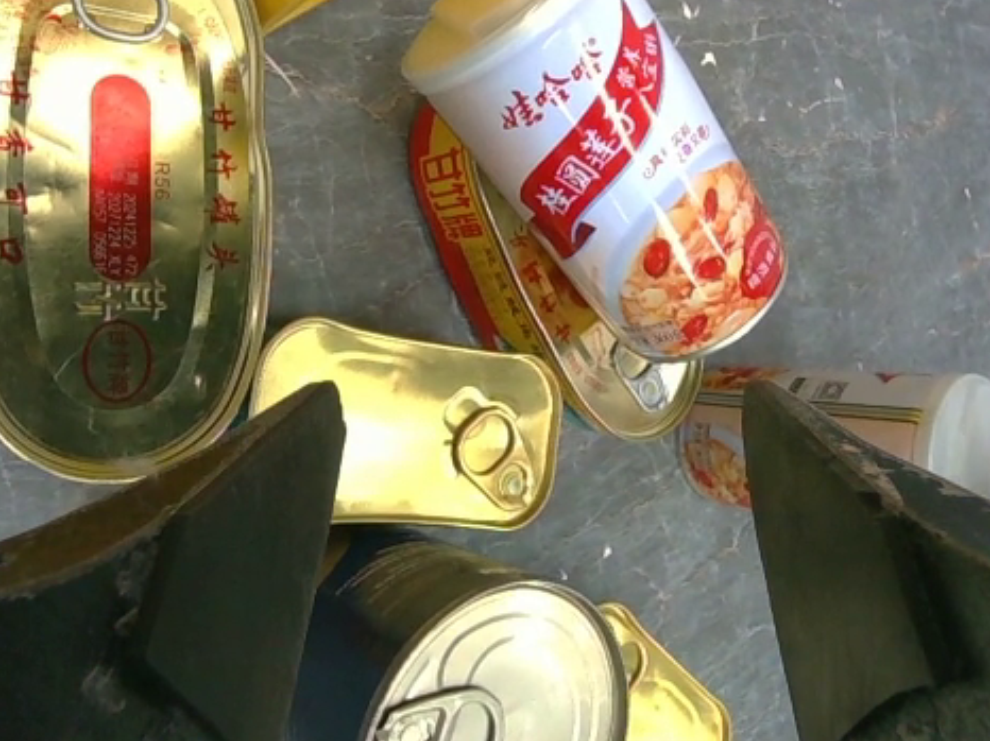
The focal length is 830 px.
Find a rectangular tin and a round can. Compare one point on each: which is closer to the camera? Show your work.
Rectangular tin: pixel (521, 302), depth: about 27.4 cm
Round can: pixel (544, 56), depth: about 20.1 cm
Depths: 20.1 < 27.4
Answer: round can
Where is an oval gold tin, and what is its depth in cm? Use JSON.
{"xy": [100, 141], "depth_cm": 19.9}
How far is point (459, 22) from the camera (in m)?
0.212
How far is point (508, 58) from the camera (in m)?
0.201
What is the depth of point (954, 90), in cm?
55.7
